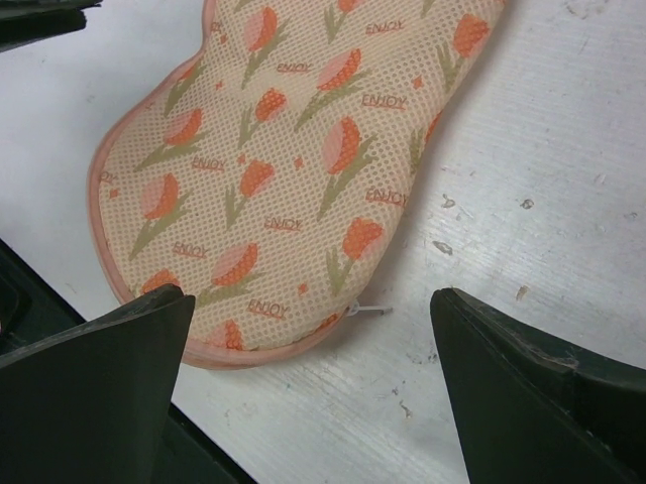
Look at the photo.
the point at (x=95, y=72) distance from viewpoint - 35.8 cm.
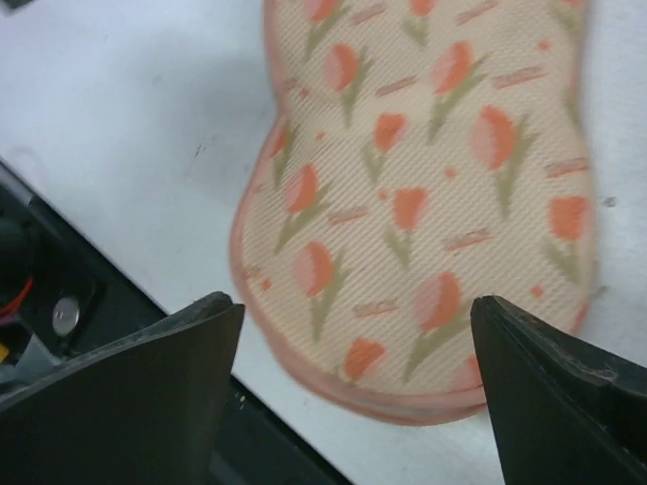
the point at (x=164, y=381) distance from viewpoint - 9.7 cm.
